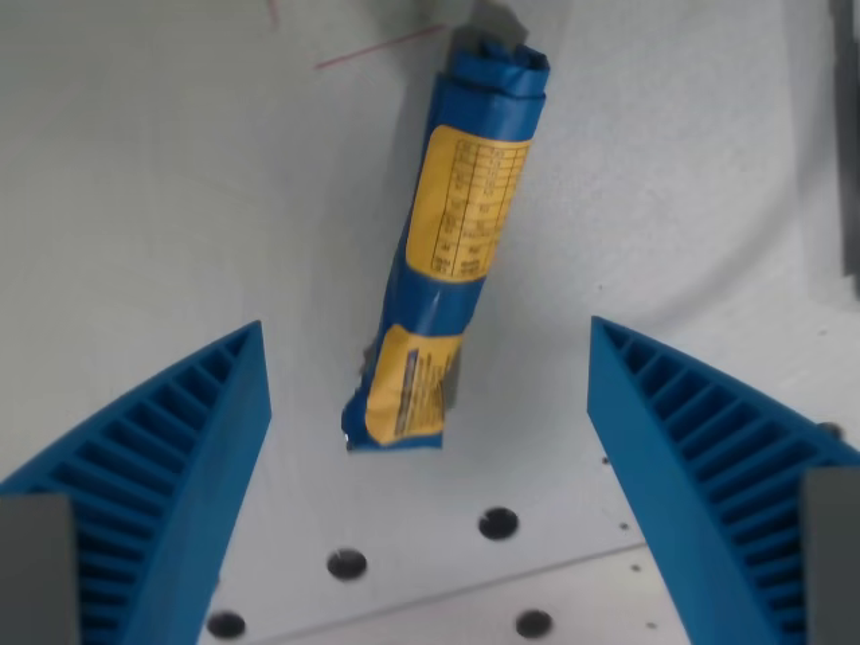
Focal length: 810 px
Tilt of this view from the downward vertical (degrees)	25
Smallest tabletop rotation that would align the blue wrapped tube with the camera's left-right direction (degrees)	77
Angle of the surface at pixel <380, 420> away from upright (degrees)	69
